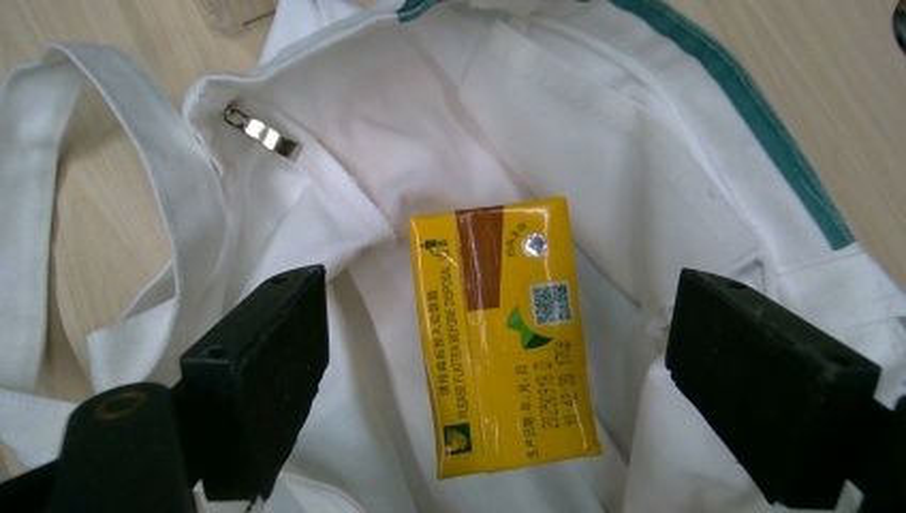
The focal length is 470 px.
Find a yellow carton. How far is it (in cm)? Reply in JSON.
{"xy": [492, 253], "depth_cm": 11.3}
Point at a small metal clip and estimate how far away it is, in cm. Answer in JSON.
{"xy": [285, 146], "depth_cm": 19.9}
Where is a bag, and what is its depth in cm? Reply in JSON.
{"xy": [451, 105], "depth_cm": 21.7}
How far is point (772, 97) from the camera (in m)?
0.250
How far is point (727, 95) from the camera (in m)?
0.171
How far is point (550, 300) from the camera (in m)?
0.112
